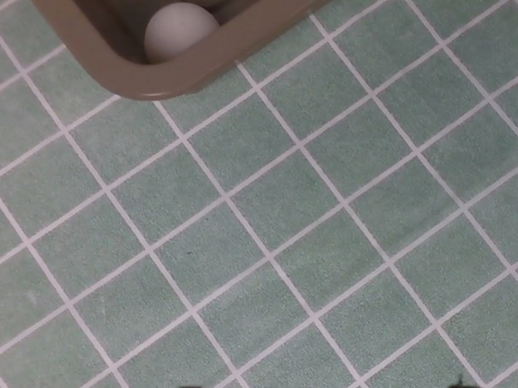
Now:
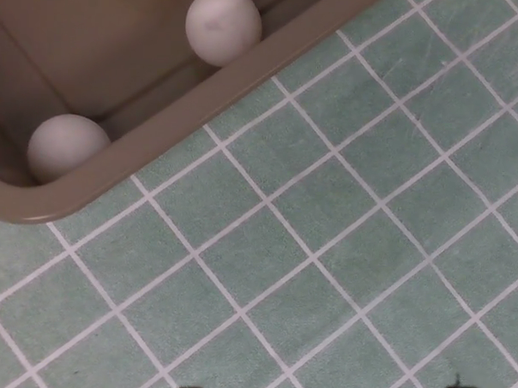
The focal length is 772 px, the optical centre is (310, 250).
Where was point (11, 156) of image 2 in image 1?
[129, 42]
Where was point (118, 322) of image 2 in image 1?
[227, 208]
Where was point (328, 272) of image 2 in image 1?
[431, 167]
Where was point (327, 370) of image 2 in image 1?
[427, 262]
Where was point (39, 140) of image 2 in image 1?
[155, 25]
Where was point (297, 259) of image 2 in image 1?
[400, 153]
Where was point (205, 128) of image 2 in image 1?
[312, 19]
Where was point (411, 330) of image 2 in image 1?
[514, 226]
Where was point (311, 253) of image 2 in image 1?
[415, 147]
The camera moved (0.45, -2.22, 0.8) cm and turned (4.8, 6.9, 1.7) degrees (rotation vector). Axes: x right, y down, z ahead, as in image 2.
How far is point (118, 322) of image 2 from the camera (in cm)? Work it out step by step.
In image 1: (227, 208)
Lens distortion: small
With the camera's turn undone = (227, 208) rotated by (-4.8, -6.9, -1.7) degrees = (131, 277)
Disparity in y = 277 - 322 = -45 px
Pixels from centre = 277 - 250 = 27 px
Depth = (focal length * move down - pixels from centre * move ahead) / disparity = (772 * (-2.22) - 27 * 0.8) / (-45) = (-1713.84 - 21.6) / (-45) = -1735.44 / (-45) = 38.6 cm
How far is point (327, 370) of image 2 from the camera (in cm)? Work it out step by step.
In image 1: (427, 262)
Lens distortion: small
With the camera's turn undone = (427, 262) rotated by (-4.8, -6.9, -1.7) degrees = (335, 324)
Disparity in y = 324 - 370 = -46 px
Pixels from centre = 324 - 250 = 74 px
Depth = (focal length * move down - pixels from centre * move ahead) / disparity = (772 * (-2.22) - 74 * 0.8) / (-46) = (-1713.84 - 59.2) / (-46) = -1773.04 / (-46) = 38.5 cm
